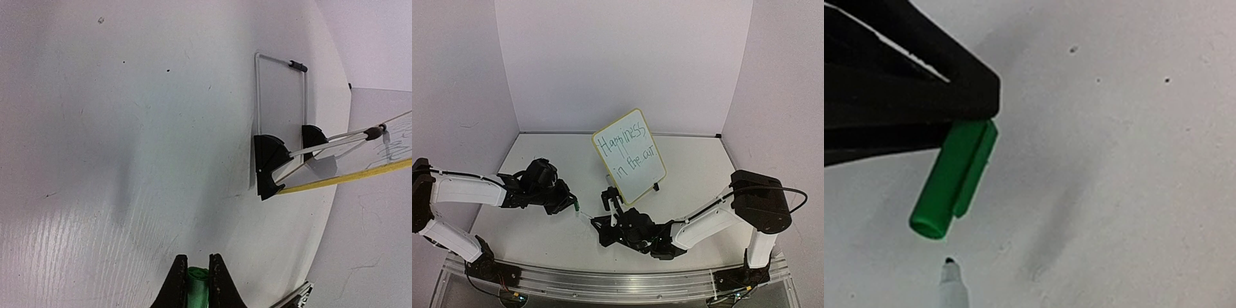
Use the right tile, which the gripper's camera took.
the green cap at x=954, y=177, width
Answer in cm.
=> Something like 1.4 centimetres.
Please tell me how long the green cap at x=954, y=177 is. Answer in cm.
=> About 3.8 centimetres, I think.
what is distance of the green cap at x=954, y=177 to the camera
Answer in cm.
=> It's about 15.4 centimetres away.
